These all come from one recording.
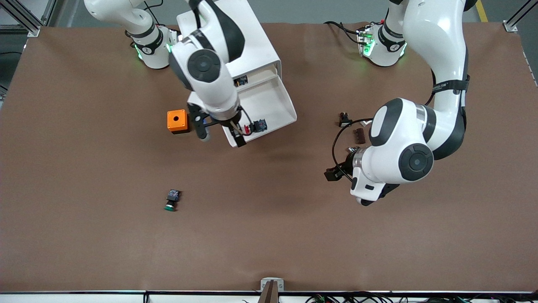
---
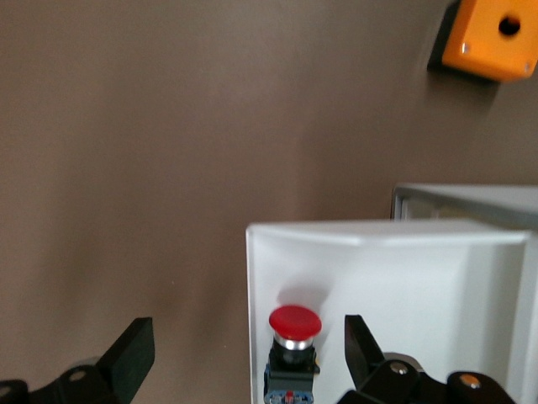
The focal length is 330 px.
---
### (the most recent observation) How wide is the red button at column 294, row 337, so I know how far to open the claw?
I'd estimate 39 millimetres.

